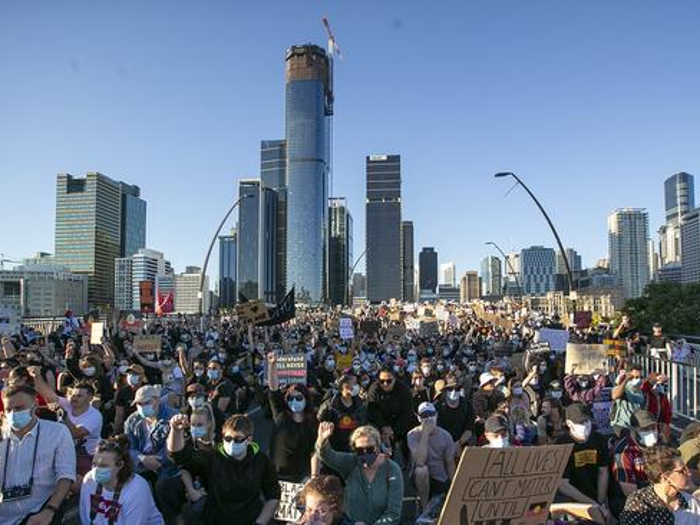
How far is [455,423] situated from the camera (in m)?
8.23

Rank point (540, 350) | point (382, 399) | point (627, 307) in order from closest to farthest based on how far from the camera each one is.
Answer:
point (382, 399), point (540, 350), point (627, 307)

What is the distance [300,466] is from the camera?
6.78 m

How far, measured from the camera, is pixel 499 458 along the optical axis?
4.11m

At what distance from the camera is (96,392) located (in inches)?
338

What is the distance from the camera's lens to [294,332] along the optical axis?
114 feet

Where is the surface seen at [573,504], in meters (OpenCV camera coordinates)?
(1.96, 2.13, 5.56)

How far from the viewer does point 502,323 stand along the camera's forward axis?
40615 millimetres

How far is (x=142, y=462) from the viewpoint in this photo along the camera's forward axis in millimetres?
5922

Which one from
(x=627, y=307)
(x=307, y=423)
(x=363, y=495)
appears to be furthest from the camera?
(x=627, y=307)

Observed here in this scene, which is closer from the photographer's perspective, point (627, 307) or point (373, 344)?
point (373, 344)

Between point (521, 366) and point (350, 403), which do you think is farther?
point (521, 366)

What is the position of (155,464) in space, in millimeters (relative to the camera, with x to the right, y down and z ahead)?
(-1759, 1829, 5855)

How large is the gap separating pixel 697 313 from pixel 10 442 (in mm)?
33186

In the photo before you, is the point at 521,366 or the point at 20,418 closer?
the point at 20,418

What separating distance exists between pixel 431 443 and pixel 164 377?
20.2 ft

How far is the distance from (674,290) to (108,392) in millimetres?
33775

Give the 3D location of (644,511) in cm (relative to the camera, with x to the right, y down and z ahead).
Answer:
(197, 166, 421)

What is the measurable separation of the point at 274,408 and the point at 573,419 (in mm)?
3318

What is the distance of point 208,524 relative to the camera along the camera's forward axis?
522 cm

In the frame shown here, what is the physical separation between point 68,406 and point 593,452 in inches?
206

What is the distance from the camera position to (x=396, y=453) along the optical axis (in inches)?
360

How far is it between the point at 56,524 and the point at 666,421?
7.45m
